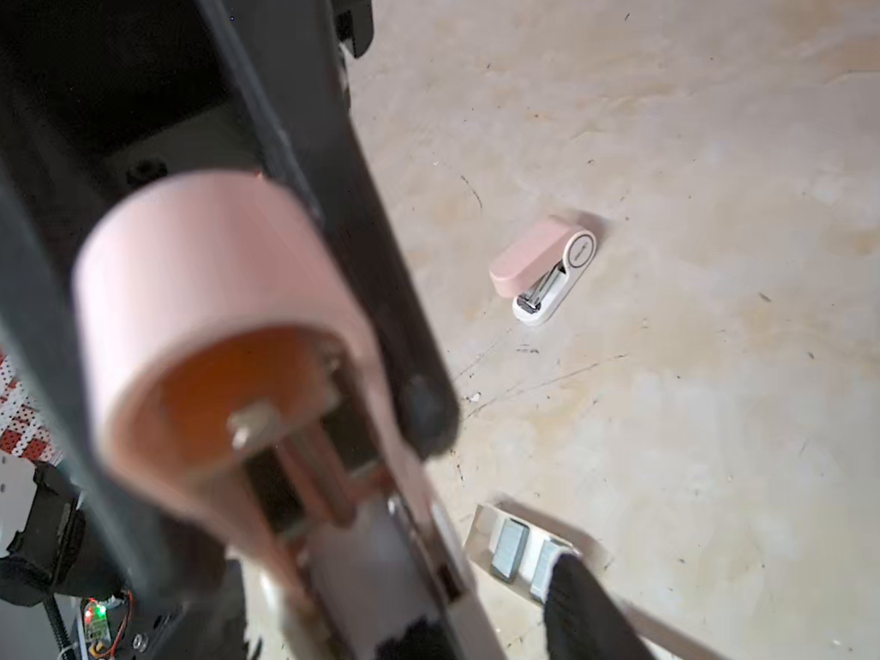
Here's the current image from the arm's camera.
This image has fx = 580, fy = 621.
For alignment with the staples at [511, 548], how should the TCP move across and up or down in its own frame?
right: 6.8 cm, then down: 17.4 cm
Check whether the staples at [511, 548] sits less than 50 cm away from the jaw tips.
yes
